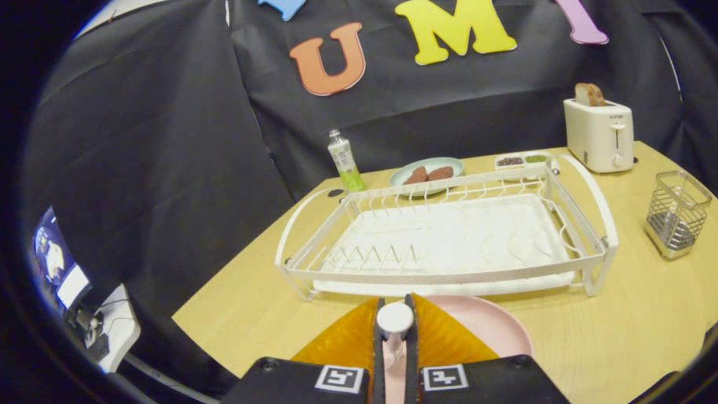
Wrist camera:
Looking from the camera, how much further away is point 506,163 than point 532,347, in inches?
roughly 16.9 inches
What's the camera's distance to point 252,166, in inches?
roughly 38.0 inches
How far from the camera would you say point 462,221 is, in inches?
roughly 15.8 inches
